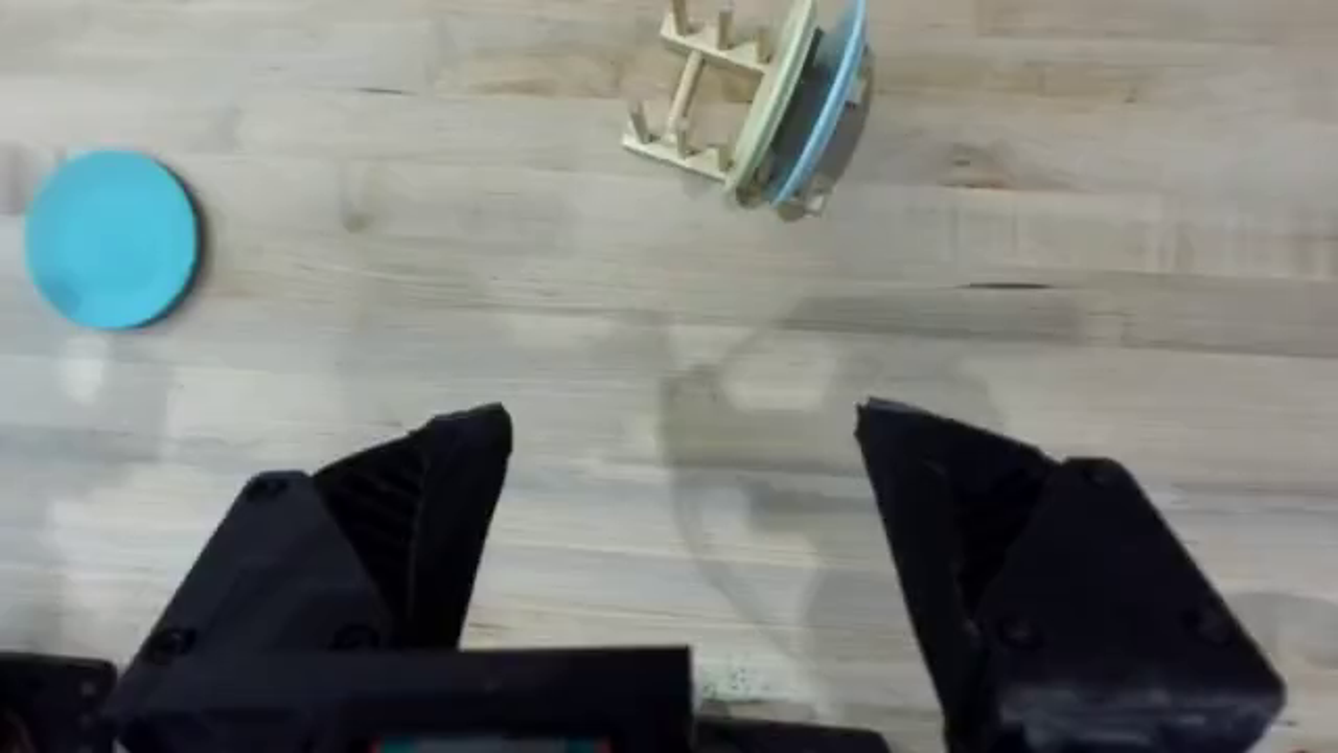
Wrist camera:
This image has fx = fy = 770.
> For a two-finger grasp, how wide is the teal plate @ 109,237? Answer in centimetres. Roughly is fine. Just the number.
12
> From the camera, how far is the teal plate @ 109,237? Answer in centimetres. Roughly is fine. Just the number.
49
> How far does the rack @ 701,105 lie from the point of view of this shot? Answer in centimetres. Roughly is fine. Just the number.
47
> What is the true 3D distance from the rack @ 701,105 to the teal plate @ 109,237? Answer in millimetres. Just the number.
389
